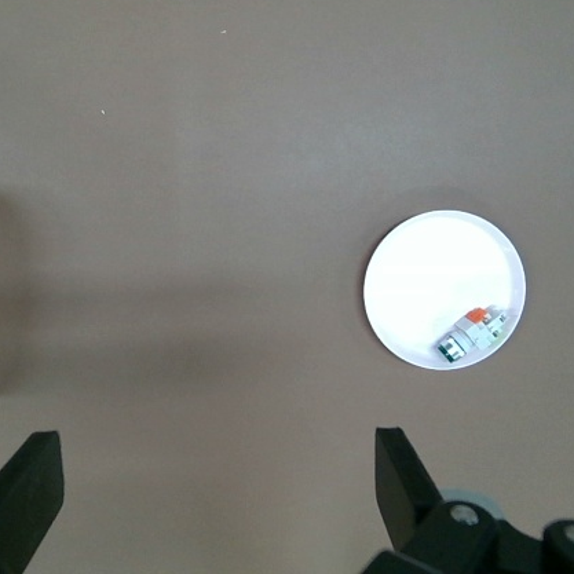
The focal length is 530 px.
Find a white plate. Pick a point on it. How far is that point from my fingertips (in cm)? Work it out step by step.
Where the fingertips would meet: pixel (218, 439), depth: about 16.4 cm
White plate: pixel (445, 264), depth: about 61.7 cm
Ahead = object depth - fingertip depth = 61.7 - 16.4 = 45.3 cm
Right of the fingertips: about 23.3 cm
Down from the fingertips: about -3.8 cm
Total distance = sqrt(ahead^2 + right^2 + down^2) = sqrt(45.3^2 + 23.3^2 + (-3.8)^2) = 51.1 cm
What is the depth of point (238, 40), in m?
0.611
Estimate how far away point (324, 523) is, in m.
0.650
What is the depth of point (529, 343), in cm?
62.6
